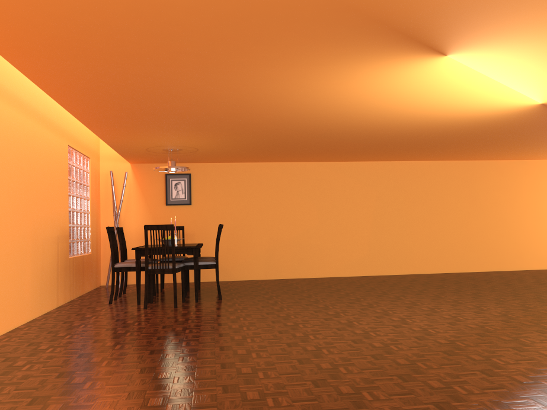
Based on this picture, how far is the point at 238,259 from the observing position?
25.0 feet

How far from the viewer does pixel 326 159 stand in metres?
7.52

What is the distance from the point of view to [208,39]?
271 centimetres

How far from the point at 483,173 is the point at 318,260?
292cm

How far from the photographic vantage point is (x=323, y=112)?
4481 mm

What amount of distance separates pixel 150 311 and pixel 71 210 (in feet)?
6.18

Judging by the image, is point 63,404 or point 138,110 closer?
point 63,404

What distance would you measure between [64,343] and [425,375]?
2330 mm

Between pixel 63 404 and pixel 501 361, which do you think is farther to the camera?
pixel 501 361

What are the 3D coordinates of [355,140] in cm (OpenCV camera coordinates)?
(93, -73, 595)

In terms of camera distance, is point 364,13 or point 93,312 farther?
point 93,312

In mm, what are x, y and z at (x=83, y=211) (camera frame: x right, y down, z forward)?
(-2342, 77, 6492)

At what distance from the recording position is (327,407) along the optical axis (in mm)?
2121

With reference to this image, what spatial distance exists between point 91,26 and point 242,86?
129 centimetres

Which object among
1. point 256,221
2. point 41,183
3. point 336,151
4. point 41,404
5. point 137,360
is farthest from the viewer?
point 256,221

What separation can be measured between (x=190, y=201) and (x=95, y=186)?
1.31 meters

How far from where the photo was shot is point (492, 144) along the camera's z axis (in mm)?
6514

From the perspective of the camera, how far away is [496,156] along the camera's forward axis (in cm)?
773

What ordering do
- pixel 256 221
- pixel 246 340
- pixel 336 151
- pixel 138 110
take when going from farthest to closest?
pixel 256 221
pixel 336 151
pixel 138 110
pixel 246 340

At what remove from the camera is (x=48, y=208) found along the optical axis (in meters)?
5.06

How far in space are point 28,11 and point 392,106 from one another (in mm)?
2874

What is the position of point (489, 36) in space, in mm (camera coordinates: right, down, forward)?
(1137, -888, 2772)

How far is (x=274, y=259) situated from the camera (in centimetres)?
767
